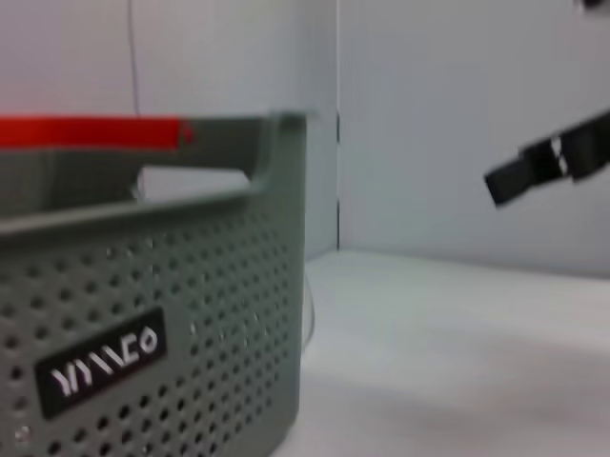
- Can you tell how far the surface at (454,80) is from the camera?
- 78.7 cm
- Can you tell how far the surface at (110,443) is from the camera?
- 22.1 cm
- Can you tell how far the surface at (84,234) is from the camera?
- 20.1 cm
- Can you tell how far the surface at (226,49) is from the camera?
- 64.3 cm
- Can you tell how far the surface at (72,429) is from the camera?
- 20.7 cm
- Can you tell how far the surface at (588,340) is from the camera?
- 52.1 cm
- Kindly provide the distance between the surface at (588,340) and the surface at (226,49).
- 46.6 cm
